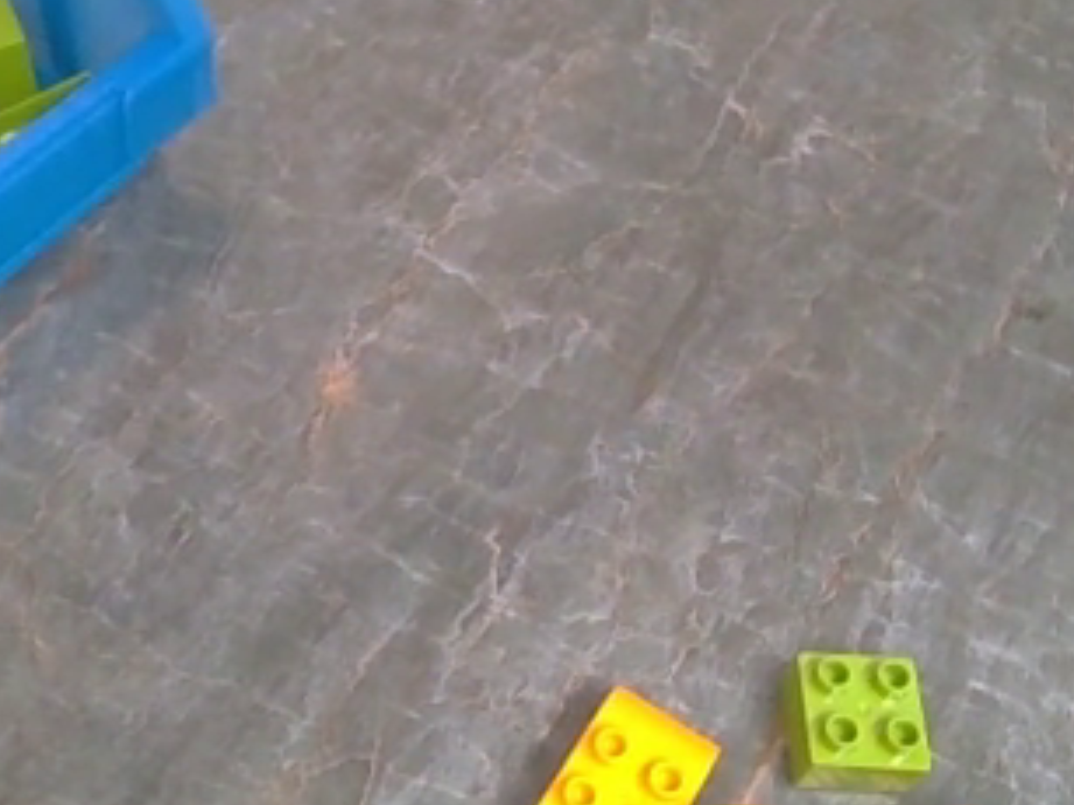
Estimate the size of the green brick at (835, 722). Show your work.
True size ≈ 3.5 cm
Opposite edges: (785, 722), (925, 722)
Size in pixels = 925 - 785 = 140 px
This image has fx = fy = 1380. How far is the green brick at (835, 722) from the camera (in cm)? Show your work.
Depth = focal length * true size / size in pixels = 1380 * 3.5 / 140 = 34.5 cm
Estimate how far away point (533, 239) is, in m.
0.477
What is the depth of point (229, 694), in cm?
38.3
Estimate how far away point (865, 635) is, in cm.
39.6
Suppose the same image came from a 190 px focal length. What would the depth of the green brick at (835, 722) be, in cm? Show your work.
Depth = focal length * true size / size in pixels = 190 * 3.5 / 140 = 4.8 cm
